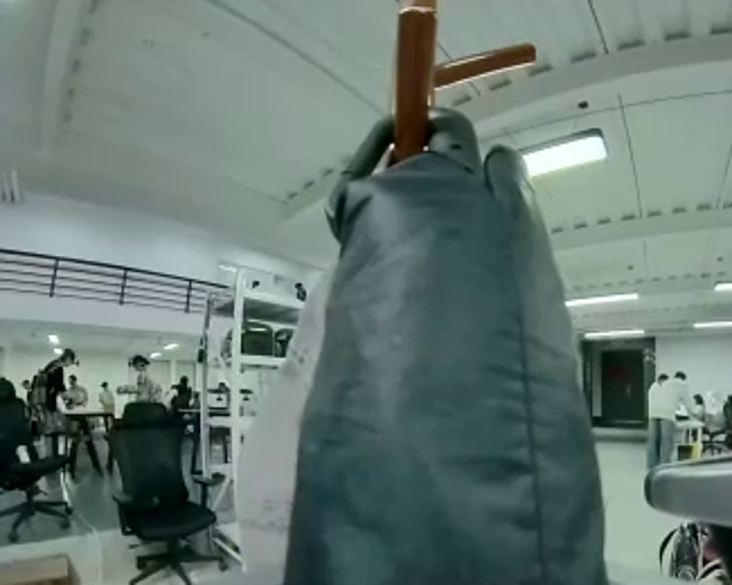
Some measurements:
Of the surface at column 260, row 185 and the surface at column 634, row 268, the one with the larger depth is the surface at column 634, row 268.
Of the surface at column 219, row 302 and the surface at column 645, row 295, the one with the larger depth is the surface at column 645, row 295.
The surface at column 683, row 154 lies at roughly 1.76 metres from the camera.
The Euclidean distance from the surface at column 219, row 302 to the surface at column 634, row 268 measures 4.56 metres.
